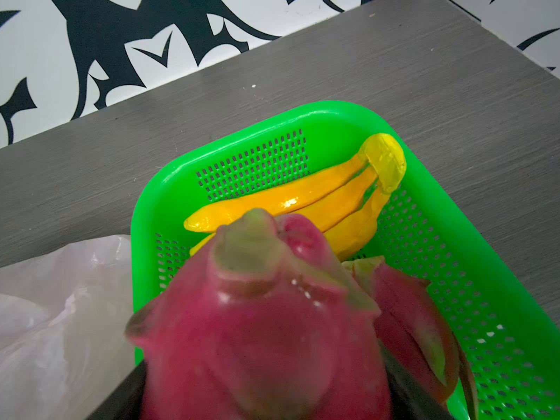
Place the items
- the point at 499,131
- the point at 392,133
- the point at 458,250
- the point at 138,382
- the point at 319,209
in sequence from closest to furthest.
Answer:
1. the point at 138,382
2. the point at 458,250
3. the point at 392,133
4. the point at 319,209
5. the point at 499,131

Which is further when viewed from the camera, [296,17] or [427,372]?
[296,17]

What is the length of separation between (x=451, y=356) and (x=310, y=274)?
0.522ft

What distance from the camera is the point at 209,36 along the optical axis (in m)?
0.484

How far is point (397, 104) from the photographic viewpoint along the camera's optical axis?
374 millimetres

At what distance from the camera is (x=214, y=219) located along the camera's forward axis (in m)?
0.247

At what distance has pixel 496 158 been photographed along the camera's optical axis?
0.311 meters

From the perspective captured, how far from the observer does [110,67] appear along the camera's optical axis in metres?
0.465

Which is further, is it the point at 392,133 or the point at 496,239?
the point at 496,239

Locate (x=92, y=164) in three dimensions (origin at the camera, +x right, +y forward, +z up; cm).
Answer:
(-34.6, 41.6, 7.8)

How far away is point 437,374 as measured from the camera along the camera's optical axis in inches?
6.09

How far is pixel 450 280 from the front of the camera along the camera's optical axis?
0.196 metres

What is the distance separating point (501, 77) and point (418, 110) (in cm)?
12.8

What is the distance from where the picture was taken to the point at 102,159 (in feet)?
1.371

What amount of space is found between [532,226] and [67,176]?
26.93 inches

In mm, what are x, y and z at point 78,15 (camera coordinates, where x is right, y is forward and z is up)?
(-352, 394, 318)

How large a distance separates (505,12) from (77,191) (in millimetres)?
816
